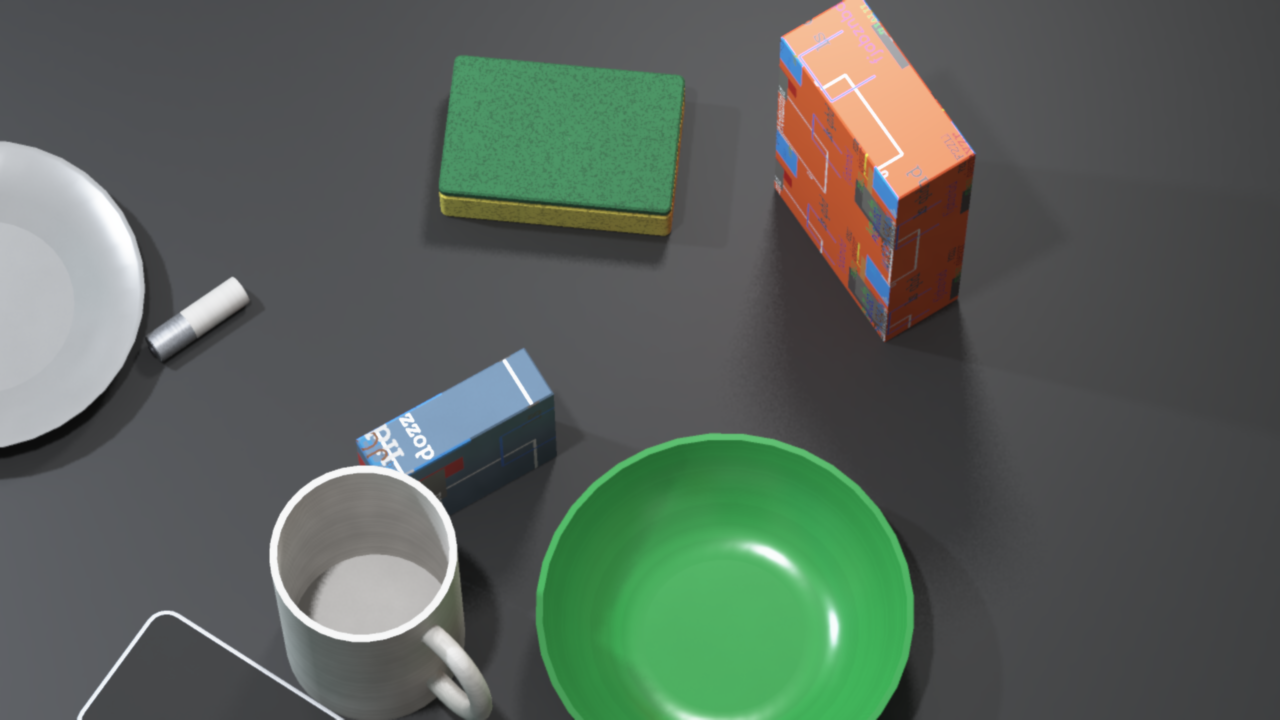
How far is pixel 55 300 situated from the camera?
2.64 meters

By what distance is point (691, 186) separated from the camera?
2.66 metres

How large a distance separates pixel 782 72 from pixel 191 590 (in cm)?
35.9

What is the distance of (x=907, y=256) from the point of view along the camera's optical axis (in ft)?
8.36

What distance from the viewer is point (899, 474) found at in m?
2.61

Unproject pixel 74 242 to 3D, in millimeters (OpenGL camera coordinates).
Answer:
(-263, 55, -2641)

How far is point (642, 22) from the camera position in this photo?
105.99 inches

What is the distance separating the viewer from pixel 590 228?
2650 millimetres

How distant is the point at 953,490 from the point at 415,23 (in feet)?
1.13

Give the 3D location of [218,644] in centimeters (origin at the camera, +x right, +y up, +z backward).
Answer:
(-19.1, -12.9, -256.7)

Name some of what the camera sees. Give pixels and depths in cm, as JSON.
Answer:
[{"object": "box", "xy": [471, 434], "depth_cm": 252.9}, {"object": "battery", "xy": [197, 319], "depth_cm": 262.1}]

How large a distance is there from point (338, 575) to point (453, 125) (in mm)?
220

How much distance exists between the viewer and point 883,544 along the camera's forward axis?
255.7cm

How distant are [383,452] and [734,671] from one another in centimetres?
19.0

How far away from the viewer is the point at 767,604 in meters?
2.58
